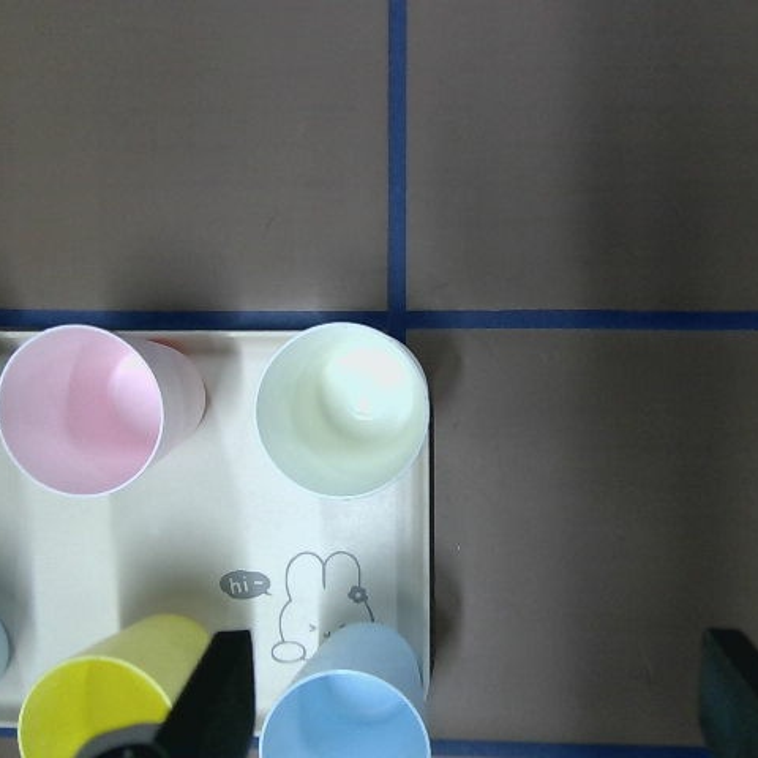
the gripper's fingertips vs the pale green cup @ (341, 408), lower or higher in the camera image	Lower.
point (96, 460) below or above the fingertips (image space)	Above.
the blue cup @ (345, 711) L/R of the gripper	Left.
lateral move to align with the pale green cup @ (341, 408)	Left by 6 centimeters.
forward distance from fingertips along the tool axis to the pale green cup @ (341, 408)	24 centimeters.
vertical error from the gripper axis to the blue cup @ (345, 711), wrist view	Down by 15 centimeters.
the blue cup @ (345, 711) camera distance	41 centimeters.
